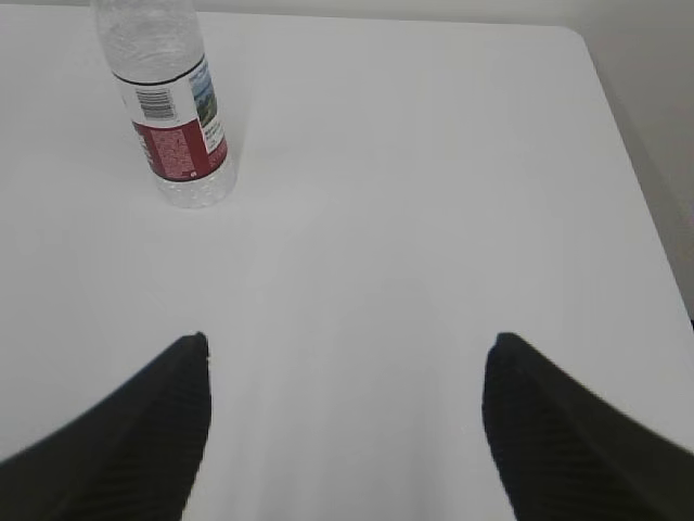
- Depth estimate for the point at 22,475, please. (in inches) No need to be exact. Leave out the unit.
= 3
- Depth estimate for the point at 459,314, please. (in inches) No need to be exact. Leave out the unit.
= 15
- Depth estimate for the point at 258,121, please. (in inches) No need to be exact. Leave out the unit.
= 20
